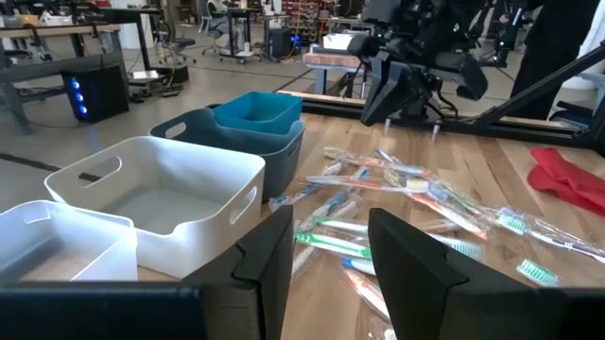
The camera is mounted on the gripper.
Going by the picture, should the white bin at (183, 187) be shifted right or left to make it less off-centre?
Right
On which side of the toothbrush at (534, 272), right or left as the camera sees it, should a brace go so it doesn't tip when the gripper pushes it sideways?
Right
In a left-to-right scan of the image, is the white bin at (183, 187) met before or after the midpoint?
Before
